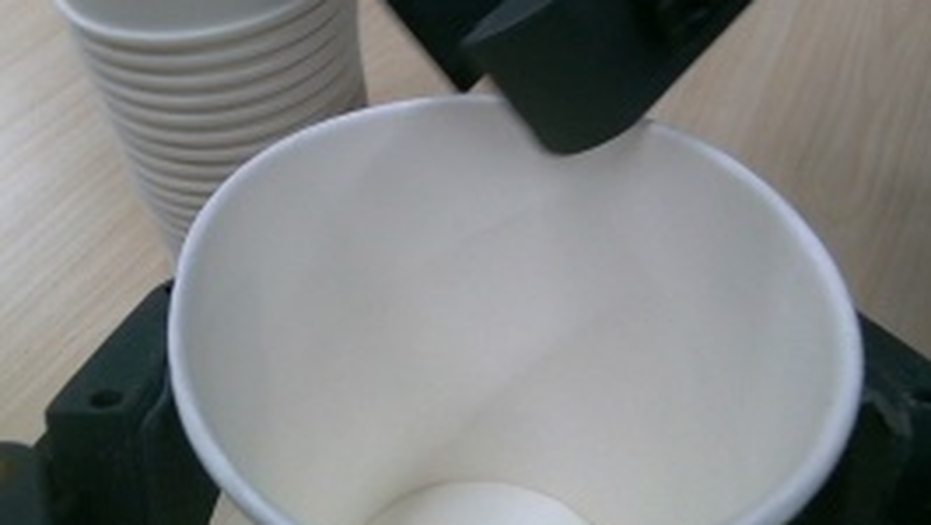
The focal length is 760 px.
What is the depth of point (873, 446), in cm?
6.9
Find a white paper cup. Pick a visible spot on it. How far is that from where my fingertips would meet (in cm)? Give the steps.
Where the fingertips would meet: pixel (471, 316), depth ≈ 11.4 cm
White paper cup: pixel (505, 372), depth ≈ 11.4 cm
Forward = object depth - fingertip depth = 11.4 - 11.4 = 0.0 cm
Right of the fingertips ≈ 0.5 cm
Down from the fingertips ≈ 0.8 cm
Distance = √(forward² + right² + down²) = √(0.0² + 0.5² + 0.8²) = 0.9 cm
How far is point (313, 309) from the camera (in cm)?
9.4
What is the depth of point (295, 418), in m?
0.10
